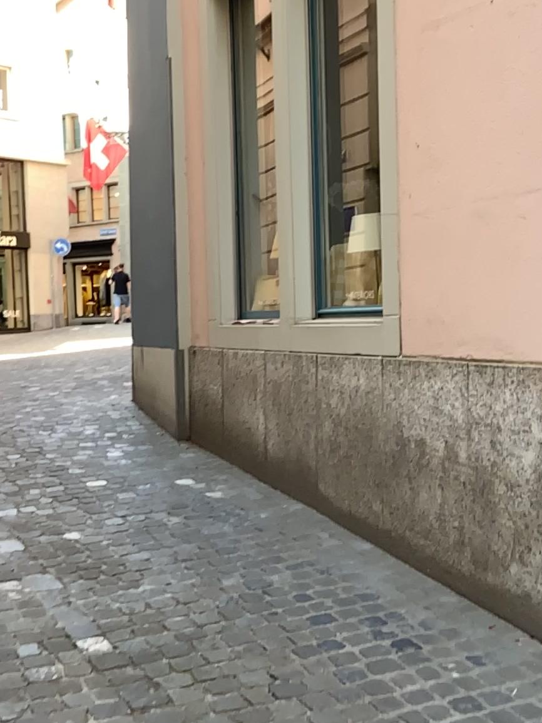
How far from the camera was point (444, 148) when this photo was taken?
12.7 feet

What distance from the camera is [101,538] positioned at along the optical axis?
14.6 feet

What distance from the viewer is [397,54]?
4.14 m

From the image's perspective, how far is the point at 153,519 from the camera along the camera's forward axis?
15.6ft

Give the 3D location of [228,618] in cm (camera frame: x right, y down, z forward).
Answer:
(-15, 92, 358)

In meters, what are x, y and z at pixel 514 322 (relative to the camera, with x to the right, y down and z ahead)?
(0.86, -0.14, 3.53)

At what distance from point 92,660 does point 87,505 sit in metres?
1.79

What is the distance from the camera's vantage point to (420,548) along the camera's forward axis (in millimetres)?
4062

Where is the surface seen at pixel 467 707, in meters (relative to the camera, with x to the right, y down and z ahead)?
(0.57, 1.00, 2.91)

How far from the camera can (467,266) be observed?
12.4 feet

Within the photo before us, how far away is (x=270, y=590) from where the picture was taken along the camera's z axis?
3.85m

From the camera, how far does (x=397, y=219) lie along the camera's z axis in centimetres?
419

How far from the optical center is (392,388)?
425cm
